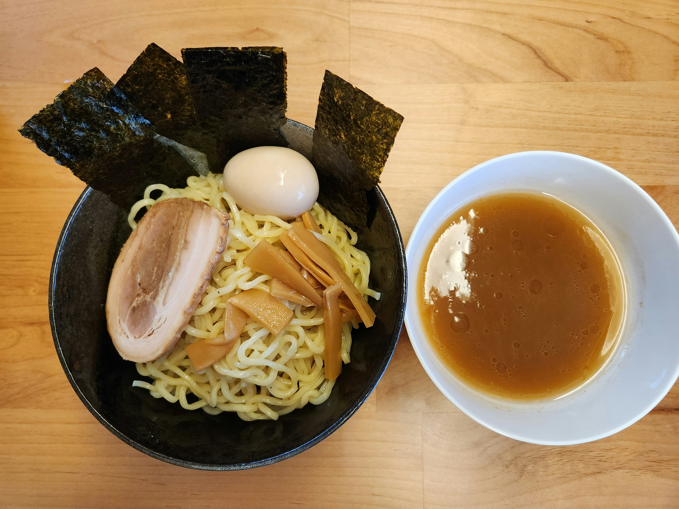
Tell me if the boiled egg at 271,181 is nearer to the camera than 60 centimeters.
yep

